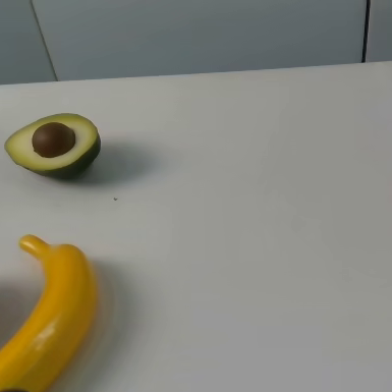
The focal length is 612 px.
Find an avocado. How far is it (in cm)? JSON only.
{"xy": [54, 143], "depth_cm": 52.5}
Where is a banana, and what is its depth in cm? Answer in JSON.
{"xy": [44, 326], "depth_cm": 41.2}
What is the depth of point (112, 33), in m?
0.739
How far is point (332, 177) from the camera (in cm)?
54.2
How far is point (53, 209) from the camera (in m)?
0.535
